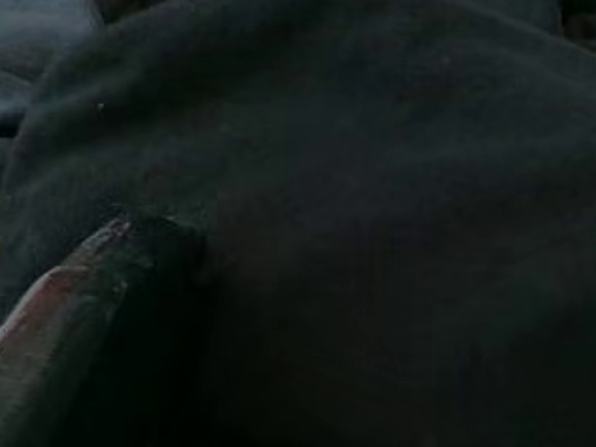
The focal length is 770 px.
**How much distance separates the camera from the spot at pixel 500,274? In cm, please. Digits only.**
9.8

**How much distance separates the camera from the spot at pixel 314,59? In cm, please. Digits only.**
12.2

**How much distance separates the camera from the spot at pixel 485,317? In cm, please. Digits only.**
9.6

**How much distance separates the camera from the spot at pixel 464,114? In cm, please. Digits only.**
11.3

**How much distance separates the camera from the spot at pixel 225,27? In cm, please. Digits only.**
12.4

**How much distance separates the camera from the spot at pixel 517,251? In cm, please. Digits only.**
10.0

